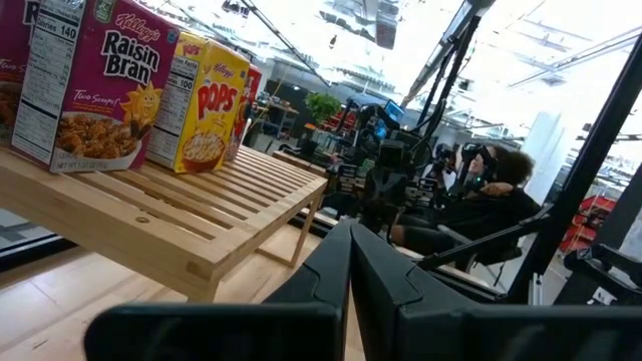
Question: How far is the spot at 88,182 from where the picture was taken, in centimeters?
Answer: approx. 22.7 centimeters

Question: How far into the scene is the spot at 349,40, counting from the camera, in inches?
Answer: approx. 201.8 inches

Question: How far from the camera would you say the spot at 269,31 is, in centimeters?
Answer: approx. 526.1 centimeters

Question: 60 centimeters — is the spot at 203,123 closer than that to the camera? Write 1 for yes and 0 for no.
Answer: 1

